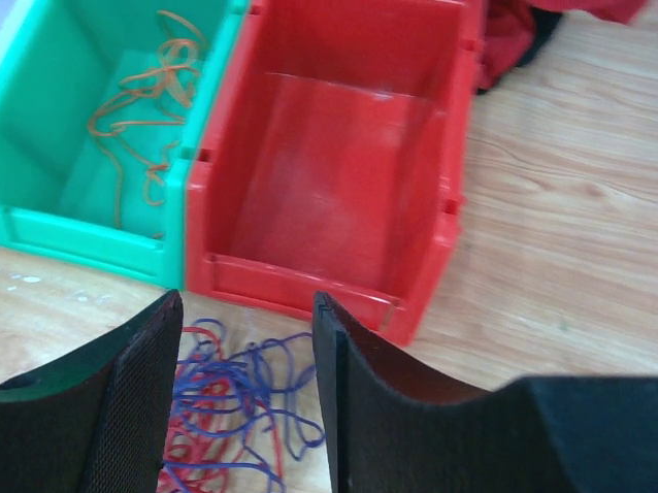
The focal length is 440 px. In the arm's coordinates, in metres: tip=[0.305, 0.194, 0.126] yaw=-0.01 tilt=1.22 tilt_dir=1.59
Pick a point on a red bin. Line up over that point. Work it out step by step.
Red bin: at (323, 200)
Where the gripper would land: (271, 347)
Offset right in the image ≈ 0.033 m
Offset up in the image ≈ 0.090 m
Image right, in the arm's axes = (cos(yaw), sin(yaw)) = (cos(-0.01), sin(-0.01)) = (1.000, -0.010)
Image up, in the arm's axes = (-sin(yaw), cos(yaw)) = (0.010, 1.000)
Move = offset right * image right + offset up * image up = 0.033 * (1.000, -0.010) + 0.090 * (0.010, 1.000) = (0.034, 0.090) m
Goal = tip + move = (0.305, 0.194) + (0.034, 0.090) = (0.339, 0.284) m
Distance to move = sqrt(0.034^2 + 0.090^2) = 0.096 m
Lined up to begin with (within 0.02 m)? 0.096 >= 0.02, so no
